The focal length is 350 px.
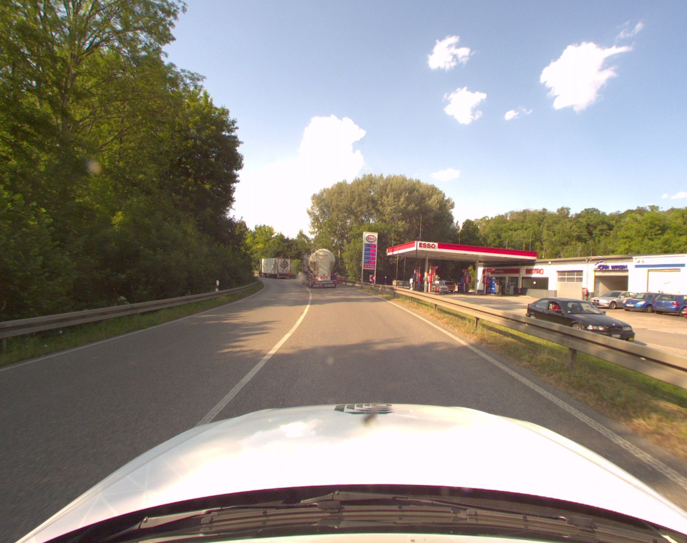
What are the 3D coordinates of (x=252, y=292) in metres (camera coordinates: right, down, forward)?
(-6.87, 1.60, 27.09)

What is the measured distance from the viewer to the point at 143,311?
1151cm

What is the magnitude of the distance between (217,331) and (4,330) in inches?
161

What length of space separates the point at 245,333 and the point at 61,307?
5.17m

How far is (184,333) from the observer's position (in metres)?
9.31

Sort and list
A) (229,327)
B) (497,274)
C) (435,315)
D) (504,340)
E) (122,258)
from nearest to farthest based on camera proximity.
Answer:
(504,340) < (229,327) < (435,315) < (122,258) < (497,274)

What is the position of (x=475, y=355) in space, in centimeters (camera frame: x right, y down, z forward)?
(241, 151, 626)

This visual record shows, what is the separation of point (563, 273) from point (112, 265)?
40.0 metres

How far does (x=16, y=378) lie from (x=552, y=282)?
42.7 m

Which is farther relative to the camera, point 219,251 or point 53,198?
point 219,251

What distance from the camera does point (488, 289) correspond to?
41.3m

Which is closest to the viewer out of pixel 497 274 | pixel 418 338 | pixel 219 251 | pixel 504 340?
pixel 504 340

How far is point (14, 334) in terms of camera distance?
710cm

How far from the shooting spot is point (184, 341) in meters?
8.30

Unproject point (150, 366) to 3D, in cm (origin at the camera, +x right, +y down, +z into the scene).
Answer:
(-325, 158, 608)

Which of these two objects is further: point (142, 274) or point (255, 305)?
point (255, 305)

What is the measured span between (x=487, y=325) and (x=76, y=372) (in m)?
10.0

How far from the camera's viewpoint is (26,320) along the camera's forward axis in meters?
7.35

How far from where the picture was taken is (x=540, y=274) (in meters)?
39.5

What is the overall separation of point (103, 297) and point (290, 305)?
7.45 m

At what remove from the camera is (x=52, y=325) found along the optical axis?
7982 millimetres

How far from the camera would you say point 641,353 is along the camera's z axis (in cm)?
377
